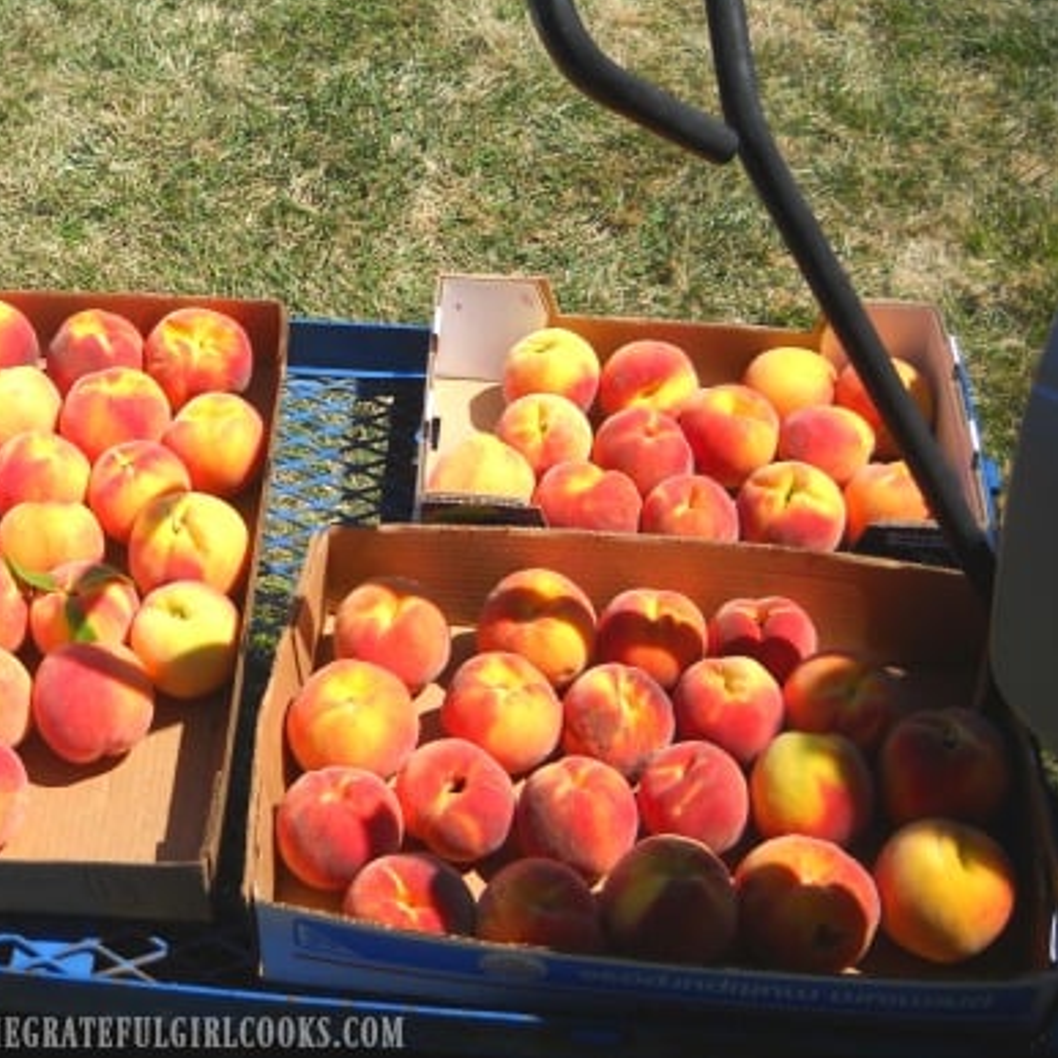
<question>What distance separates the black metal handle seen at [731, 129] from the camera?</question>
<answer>120.9cm</answer>
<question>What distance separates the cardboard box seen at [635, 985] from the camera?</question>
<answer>123.5cm</answer>
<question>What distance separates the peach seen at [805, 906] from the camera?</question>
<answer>127.4cm</answer>
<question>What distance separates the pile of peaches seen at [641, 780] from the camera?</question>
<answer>136.5cm</answer>
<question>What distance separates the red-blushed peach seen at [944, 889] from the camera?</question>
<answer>127.4cm</answer>
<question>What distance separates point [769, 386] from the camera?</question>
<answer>160.4cm</answer>
